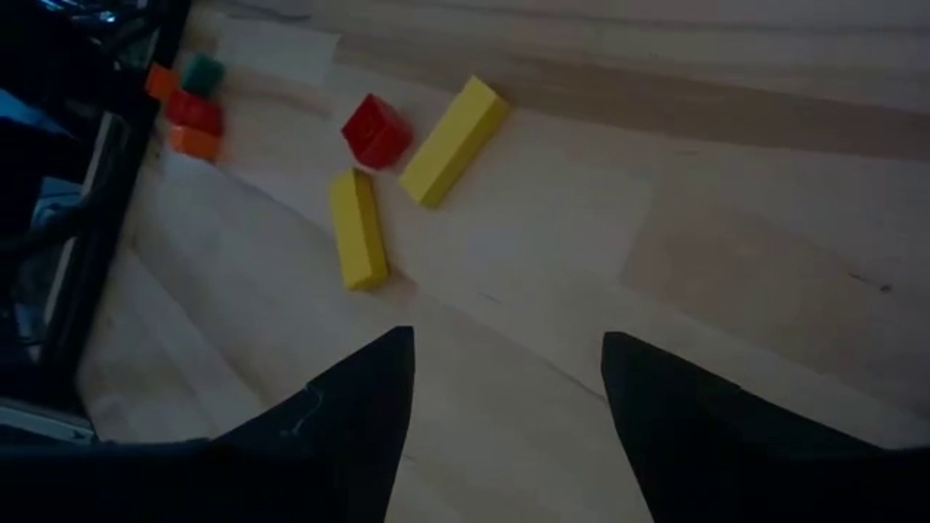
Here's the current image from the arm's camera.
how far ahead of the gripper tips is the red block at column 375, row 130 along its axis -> The red block at column 375, row 130 is 0.195m ahead.
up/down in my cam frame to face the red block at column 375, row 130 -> I'd say up.
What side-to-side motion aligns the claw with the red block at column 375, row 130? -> From here, 0.068m to the left.
